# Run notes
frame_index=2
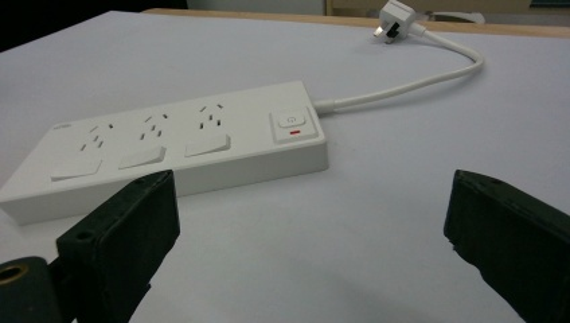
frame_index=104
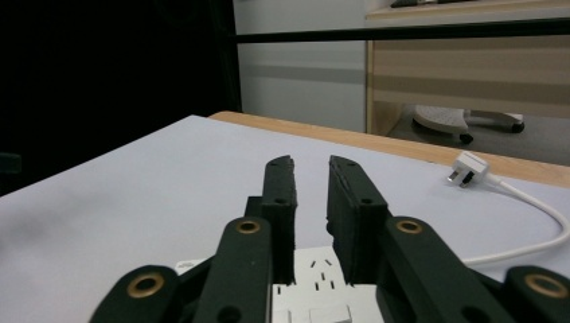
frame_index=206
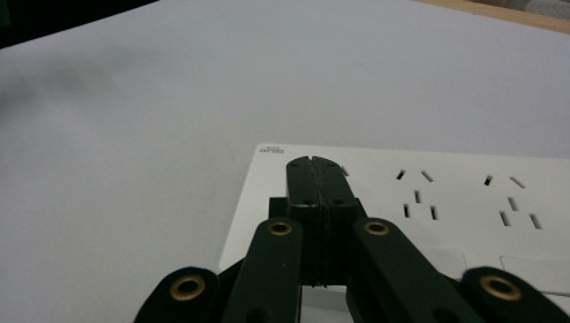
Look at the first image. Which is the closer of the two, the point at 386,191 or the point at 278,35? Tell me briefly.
The point at 386,191, by the look of it.
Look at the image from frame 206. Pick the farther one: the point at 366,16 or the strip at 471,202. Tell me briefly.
Probably the point at 366,16.
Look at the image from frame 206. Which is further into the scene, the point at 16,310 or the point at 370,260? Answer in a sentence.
I think the point at 16,310.
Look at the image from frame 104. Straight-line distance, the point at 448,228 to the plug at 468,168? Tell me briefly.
8.9 cm
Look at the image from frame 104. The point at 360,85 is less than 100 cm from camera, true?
No
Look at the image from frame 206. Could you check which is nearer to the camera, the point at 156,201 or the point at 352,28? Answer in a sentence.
It looks like the point at 156,201 is nearer.
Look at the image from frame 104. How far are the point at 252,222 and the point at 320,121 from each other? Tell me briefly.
About 169.1 cm.
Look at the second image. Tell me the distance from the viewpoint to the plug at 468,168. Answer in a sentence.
I'd say 34.9 cm.
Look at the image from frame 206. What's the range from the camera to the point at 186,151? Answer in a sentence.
The camera is 22.0 cm from the point at 186,151.
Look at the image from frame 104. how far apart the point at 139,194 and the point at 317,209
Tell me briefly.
roughly 27.0 cm
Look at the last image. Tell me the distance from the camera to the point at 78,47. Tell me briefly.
Looks like 36.7 cm.
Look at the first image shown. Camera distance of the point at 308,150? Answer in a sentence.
That's 18.5 cm.
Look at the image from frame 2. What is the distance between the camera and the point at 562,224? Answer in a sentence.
It's about 6.3 cm away.
